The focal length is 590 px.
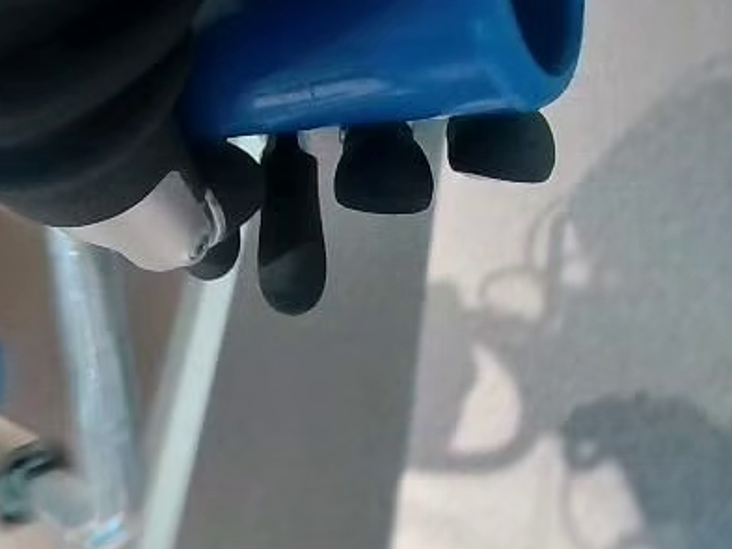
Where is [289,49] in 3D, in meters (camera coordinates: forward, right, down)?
(0.088, -0.012, -0.035)

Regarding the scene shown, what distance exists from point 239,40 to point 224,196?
3.4cm

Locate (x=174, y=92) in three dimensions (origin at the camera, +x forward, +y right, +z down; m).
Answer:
(0.078, -0.027, -0.025)

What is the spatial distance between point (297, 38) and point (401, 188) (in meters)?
0.06

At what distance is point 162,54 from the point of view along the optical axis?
2.73 inches

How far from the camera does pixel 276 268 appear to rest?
5.69 inches

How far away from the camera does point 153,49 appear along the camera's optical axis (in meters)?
0.07

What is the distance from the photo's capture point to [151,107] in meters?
0.07

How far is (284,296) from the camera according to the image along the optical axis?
14.6cm

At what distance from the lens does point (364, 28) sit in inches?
3.22

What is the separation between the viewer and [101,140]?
7.1 cm

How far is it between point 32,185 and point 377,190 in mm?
87

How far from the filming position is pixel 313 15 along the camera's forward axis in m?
0.08

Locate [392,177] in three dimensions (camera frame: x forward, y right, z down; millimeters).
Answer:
(142, 6, -24)

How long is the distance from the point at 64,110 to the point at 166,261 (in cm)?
5.1

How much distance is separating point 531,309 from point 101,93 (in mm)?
516

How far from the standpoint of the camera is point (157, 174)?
88mm
